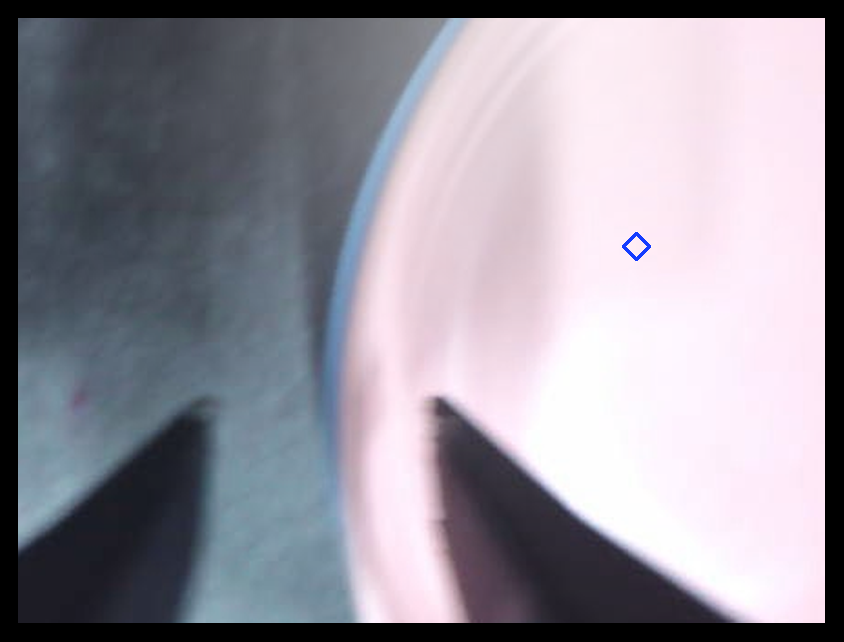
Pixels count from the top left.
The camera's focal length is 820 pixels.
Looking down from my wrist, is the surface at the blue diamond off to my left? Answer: no
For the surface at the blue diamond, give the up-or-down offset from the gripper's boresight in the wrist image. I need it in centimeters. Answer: Looks like 0.9 cm up.
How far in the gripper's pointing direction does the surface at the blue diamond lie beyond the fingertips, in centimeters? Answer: 4.8 cm or so.
